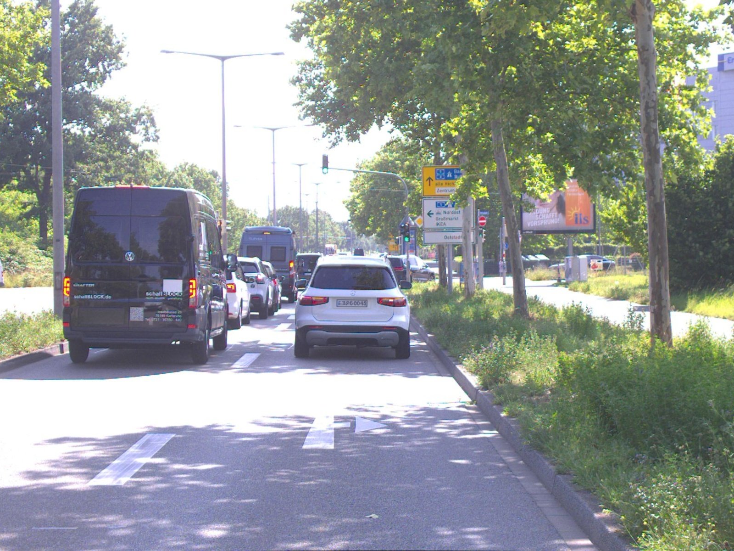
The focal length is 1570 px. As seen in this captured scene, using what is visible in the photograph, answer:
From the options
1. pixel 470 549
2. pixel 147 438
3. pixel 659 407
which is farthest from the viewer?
pixel 147 438

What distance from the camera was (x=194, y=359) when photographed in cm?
2388

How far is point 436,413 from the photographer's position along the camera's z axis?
53.1ft

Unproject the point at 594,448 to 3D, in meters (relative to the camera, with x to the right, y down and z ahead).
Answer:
(1.61, 1.22, 11.10)

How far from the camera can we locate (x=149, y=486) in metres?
10.7

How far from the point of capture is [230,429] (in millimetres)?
14423

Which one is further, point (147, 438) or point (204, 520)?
point (147, 438)

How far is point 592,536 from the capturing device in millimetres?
8744

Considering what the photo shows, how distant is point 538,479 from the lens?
11.3 metres

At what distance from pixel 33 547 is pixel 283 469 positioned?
3468mm

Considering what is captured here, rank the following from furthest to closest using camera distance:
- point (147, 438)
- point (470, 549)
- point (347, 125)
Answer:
point (347, 125) → point (147, 438) → point (470, 549)

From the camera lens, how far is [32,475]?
11.1 meters

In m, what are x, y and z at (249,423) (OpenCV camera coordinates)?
(-1.11, 1.39, 14.81)

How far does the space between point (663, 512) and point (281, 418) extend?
7880 mm

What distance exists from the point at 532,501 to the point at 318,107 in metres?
51.2

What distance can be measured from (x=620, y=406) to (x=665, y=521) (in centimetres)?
422

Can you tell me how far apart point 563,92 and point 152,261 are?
39.5 feet

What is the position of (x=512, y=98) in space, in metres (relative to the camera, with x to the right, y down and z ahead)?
(3.04, -3.66, 32.82)

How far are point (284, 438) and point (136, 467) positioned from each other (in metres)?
2.18

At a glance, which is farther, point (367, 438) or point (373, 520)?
point (367, 438)

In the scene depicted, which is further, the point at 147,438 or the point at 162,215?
the point at 162,215

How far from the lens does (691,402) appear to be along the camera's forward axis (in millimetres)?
10567

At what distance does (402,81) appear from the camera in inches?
1806
